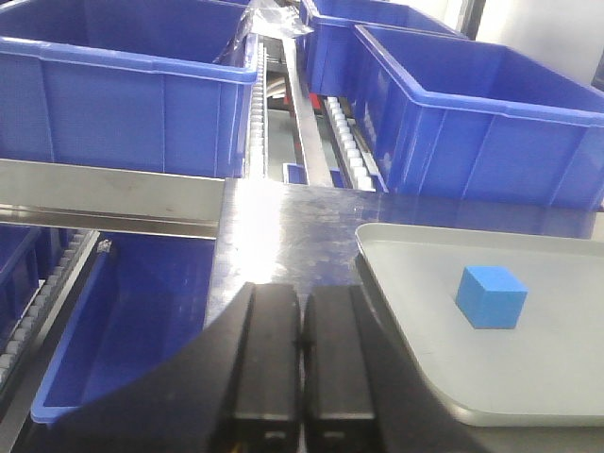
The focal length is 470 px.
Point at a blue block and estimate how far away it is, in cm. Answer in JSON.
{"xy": [492, 295], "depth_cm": 34.9}
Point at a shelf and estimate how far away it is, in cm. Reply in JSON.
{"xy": [113, 192], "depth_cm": 58.9}
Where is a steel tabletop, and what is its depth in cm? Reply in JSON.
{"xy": [283, 235], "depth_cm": 46.5}
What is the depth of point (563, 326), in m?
0.382
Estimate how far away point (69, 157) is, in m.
0.574
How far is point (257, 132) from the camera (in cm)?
81.4
